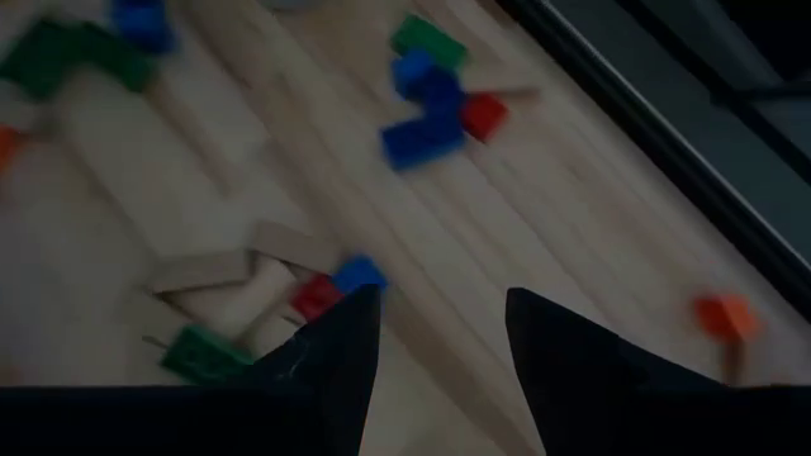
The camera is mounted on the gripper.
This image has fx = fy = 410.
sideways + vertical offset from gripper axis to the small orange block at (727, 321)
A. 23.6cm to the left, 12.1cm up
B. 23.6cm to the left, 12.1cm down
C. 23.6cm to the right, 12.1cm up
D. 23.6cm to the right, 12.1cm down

D

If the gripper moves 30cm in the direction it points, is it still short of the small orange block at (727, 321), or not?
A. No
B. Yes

A

